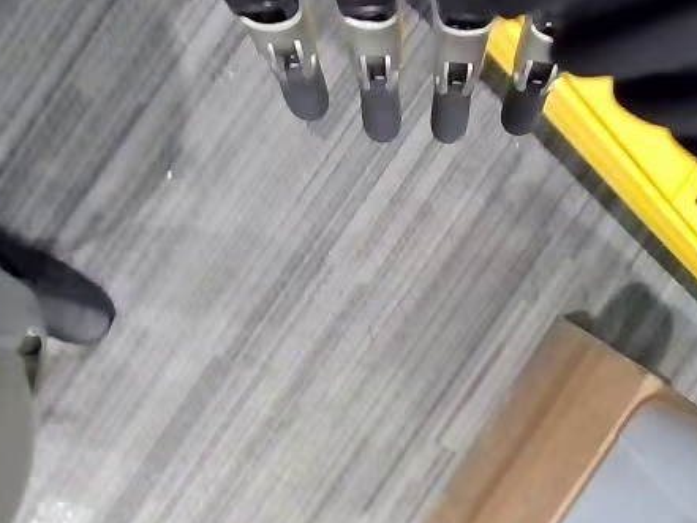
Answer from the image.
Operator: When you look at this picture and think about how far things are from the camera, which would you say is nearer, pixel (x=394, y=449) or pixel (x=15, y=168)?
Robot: pixel (x=15, y=168)
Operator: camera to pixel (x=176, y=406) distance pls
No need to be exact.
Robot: about 67 centimetres
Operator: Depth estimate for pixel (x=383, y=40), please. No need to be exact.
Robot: about 13 centimetres
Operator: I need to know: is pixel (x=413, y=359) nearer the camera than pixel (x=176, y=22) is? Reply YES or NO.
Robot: NO
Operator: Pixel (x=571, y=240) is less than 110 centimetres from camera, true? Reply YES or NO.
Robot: YES
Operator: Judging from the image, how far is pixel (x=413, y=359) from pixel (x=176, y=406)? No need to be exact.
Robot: about 33 centimetres
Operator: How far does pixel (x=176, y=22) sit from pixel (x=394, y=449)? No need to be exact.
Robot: about 66 centimetres
